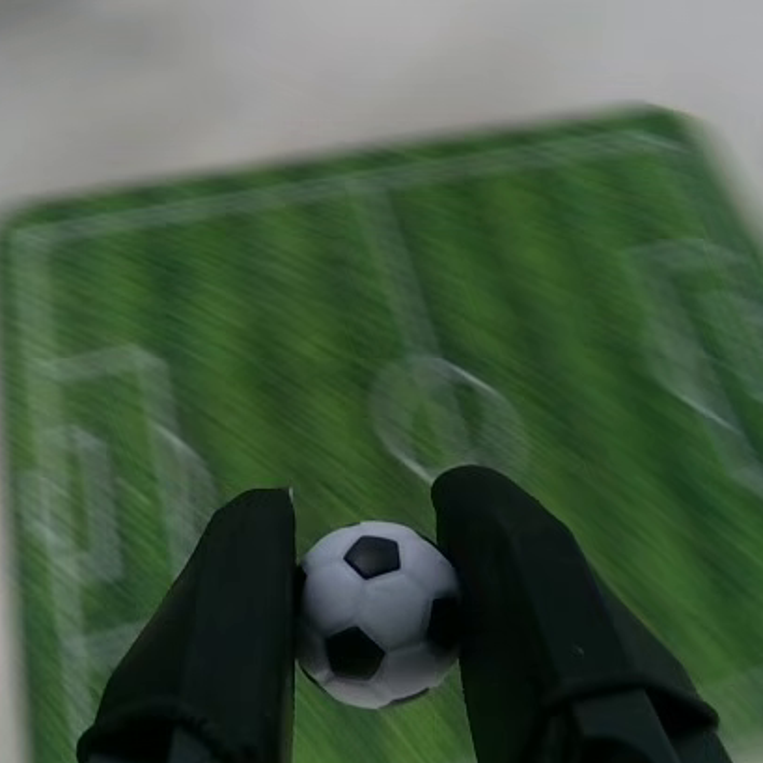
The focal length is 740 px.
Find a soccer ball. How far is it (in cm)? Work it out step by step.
Pixel: (377, 609)
Endpoints: (376, 708), (383, 524)
Size in the image = sqrt((383 - 376)^2 + (708 - 524)^2) = 184 px
Physical size ≈ 2.1 cm
Depth = focal length * physical size / size in the image = 740 * 2.1 / 184 = 8.4 cm
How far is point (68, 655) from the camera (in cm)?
17.0
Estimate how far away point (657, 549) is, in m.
0.19
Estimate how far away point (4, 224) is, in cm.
22.5
